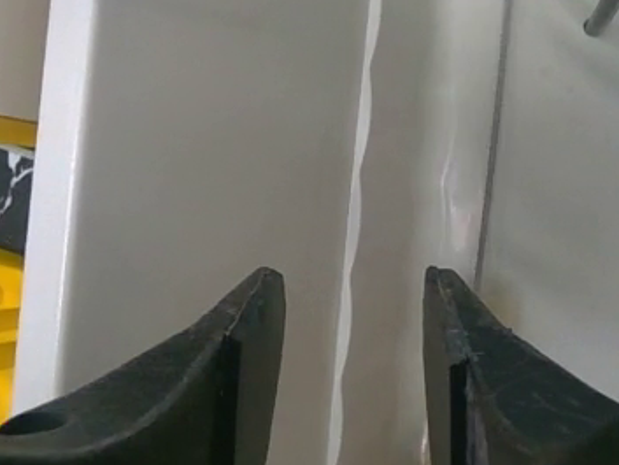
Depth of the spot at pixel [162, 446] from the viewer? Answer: 7.7 centimetres
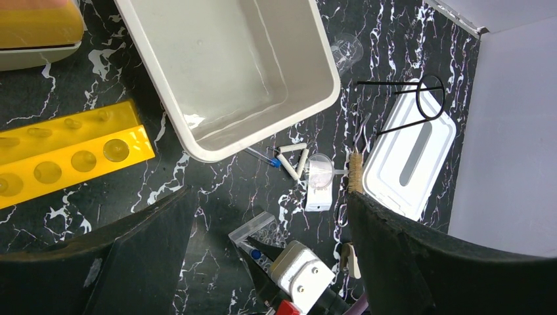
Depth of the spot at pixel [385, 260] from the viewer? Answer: 9.8 centimetres
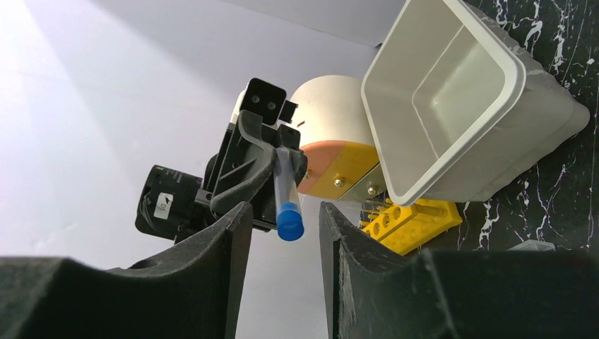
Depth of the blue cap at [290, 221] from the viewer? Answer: 14.2 centimetres
